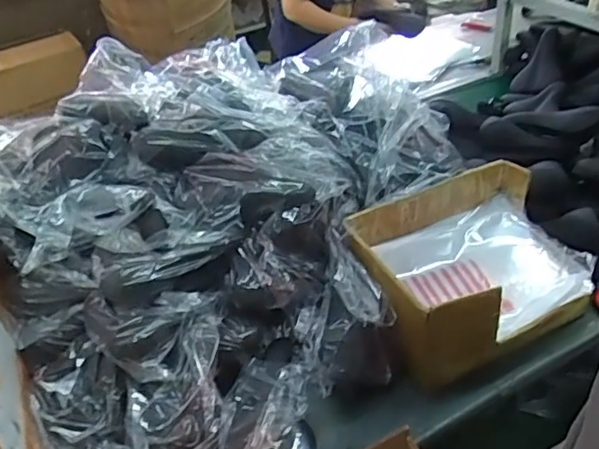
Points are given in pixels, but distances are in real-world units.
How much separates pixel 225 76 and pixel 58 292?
0.543m

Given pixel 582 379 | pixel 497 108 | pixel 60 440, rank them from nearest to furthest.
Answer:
pixel 60 440 < pixel 582 379 < pixel 497 108

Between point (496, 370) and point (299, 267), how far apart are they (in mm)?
428

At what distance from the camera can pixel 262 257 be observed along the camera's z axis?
1.056 metres

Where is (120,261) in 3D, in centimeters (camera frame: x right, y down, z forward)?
(-31.2, 6.6, 100.2)

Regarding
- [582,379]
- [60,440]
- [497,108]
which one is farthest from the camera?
[497,108]

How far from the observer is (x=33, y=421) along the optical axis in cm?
94.9

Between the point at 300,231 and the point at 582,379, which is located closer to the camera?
the point at 300,231

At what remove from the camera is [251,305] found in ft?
3.439

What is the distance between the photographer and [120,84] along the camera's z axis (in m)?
1.202

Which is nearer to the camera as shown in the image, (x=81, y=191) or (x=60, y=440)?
(x=60, y=440)

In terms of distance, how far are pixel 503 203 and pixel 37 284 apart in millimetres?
984

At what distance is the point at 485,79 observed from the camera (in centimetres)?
220.1

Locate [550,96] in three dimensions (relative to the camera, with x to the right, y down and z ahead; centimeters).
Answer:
(76.4, -38.9, 166.3)

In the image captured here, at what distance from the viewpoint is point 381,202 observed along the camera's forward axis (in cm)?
114.8

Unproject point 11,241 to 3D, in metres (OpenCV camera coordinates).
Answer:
(-0.501, 0.029, 1.007)

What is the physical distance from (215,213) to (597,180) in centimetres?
93.4

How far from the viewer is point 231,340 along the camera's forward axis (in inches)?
39.92

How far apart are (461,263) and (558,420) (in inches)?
36.33

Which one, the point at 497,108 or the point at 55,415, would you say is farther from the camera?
the point at 497,108

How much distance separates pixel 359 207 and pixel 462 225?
0.275 m

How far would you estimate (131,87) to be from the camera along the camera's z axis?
3.903 ft

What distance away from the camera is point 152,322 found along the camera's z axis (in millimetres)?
986
